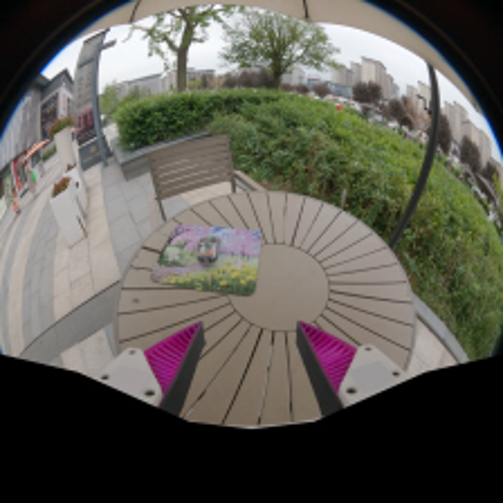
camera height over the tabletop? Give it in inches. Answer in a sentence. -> The camera is at 15.5 inches.
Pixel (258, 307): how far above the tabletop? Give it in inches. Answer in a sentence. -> It's 0.0 inches up.
